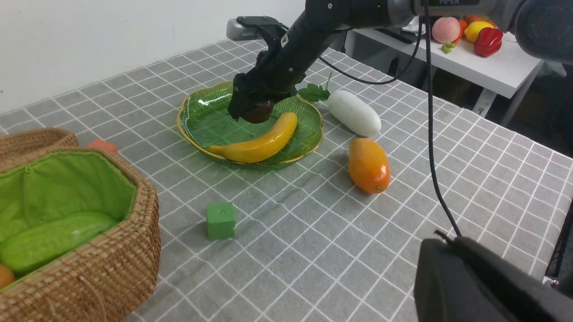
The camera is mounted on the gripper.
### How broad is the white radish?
~2.2 inches

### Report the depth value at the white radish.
~29.4 inches

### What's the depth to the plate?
~27.7 inches

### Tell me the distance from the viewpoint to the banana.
~24.5 inches

